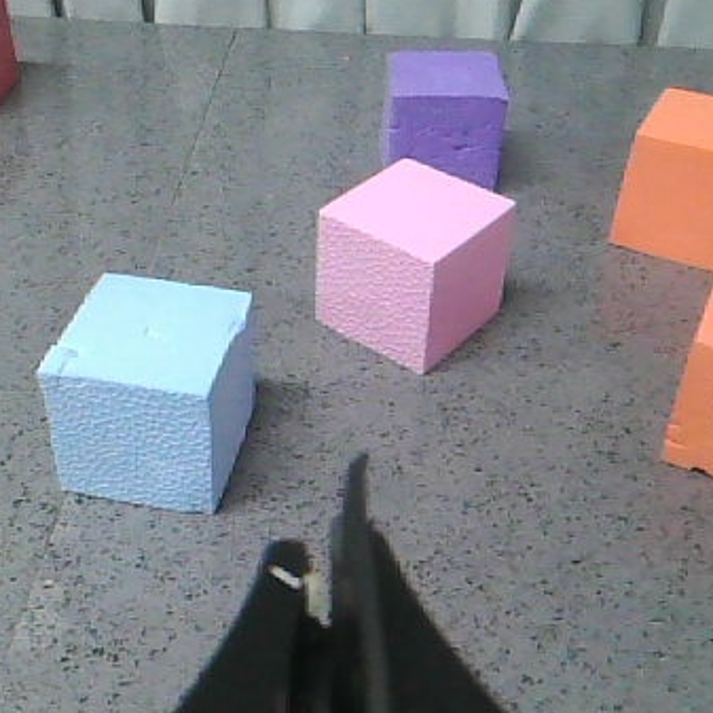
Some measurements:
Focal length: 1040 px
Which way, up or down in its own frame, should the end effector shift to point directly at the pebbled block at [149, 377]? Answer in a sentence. To aim directly at the pebbled block at [149, 377], the end effector must shift, in its own frame, down.
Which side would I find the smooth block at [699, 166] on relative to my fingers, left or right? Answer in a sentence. To center on the smooth block at [699, 166], the arm must translate right.
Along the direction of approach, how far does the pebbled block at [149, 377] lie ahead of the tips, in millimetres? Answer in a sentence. The fingertips would draw even with the pebbled block at [149, 377] after a forward move of 227 millimetres.
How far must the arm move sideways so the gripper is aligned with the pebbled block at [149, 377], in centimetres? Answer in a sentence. The side-to-side move that centers the gripper on the pebbled block at [149, 377] is 5.9 centimetres to the left.
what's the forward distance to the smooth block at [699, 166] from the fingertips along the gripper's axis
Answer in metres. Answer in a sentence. Only counting the approach direction, the smooth block at [699, 166] is forward of the fingertip plane by 0.384 metres.
